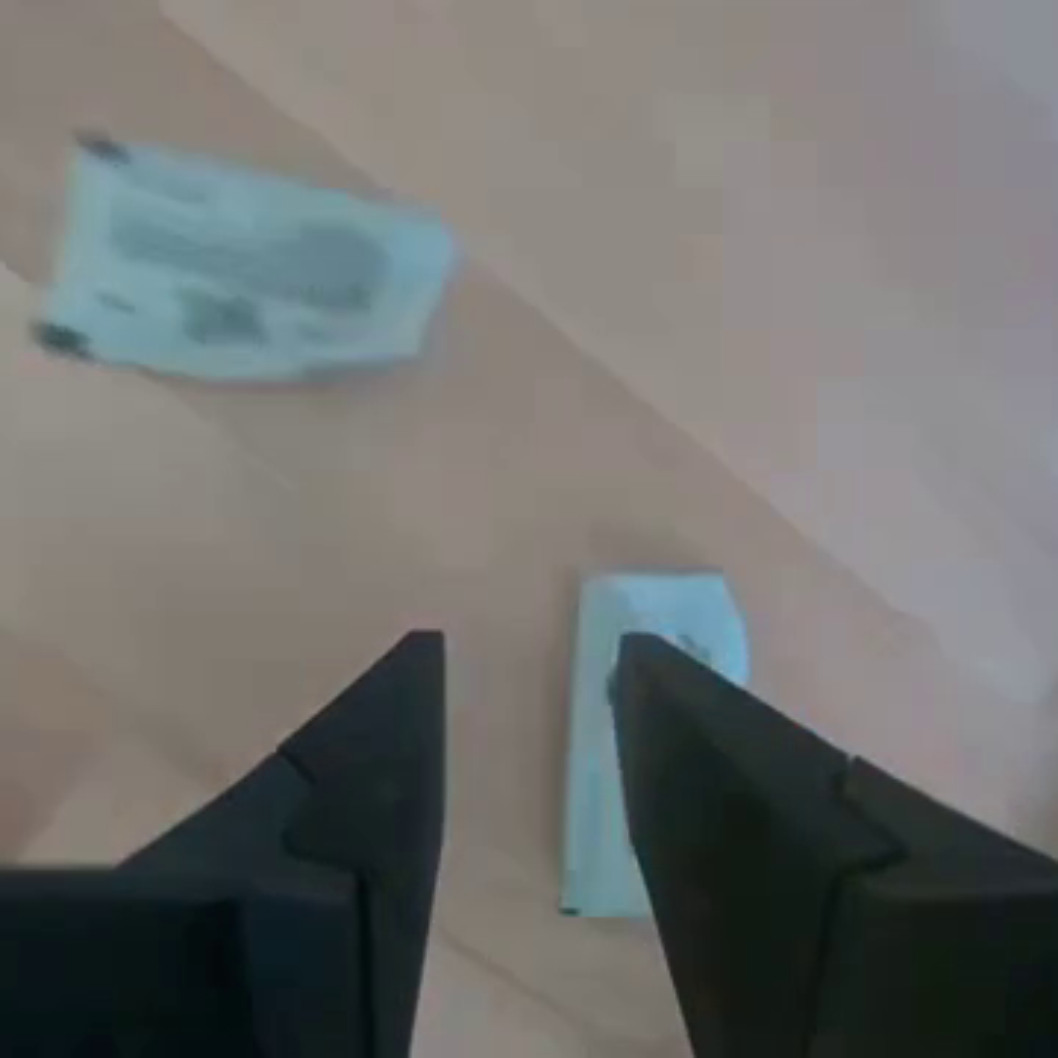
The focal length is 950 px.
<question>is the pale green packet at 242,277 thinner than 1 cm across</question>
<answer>no</answer>
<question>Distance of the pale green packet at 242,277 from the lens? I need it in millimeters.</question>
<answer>143 mm</answer>
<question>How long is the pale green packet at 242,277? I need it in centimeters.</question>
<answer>5.5 cm</answer>
